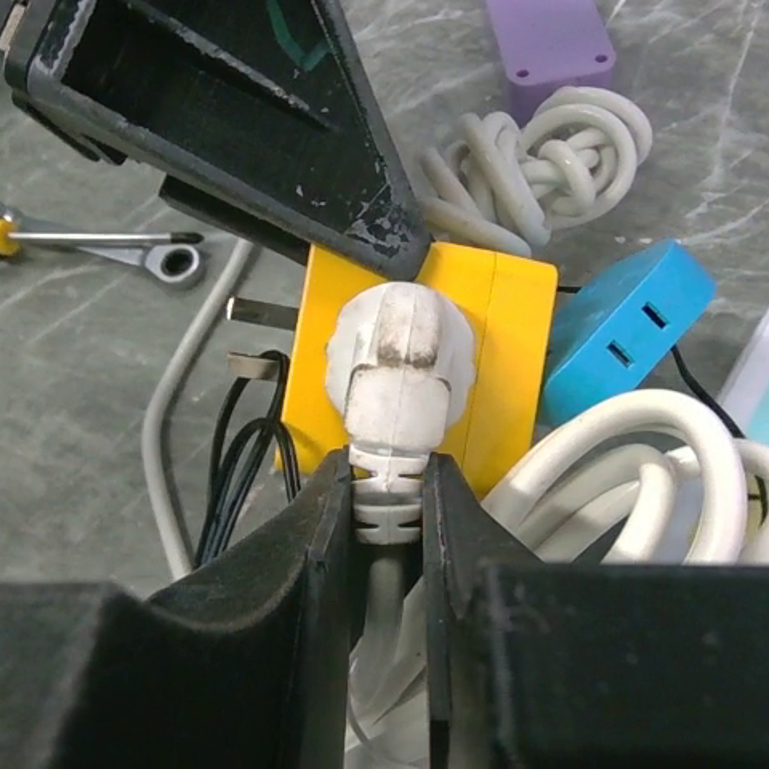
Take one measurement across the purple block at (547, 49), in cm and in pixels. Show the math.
Real size ≈ 5.3 cm
Edges: (503, 61), (605, 34)
Size in the image = √((605 − 503)² + (61 − 34)²) = 106 px
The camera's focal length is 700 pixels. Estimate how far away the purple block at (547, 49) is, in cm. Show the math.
Distance = focal length × real size / size in the image = 700 × 5.3 / 106 = 35.0 cm
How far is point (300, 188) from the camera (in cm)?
14.8
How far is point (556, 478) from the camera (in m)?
0.147
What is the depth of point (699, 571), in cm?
3.5
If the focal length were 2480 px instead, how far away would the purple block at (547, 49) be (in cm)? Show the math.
Distance = focal length × real size / size in the image = 2480 × 5.3 / 106 = 124.0 cm
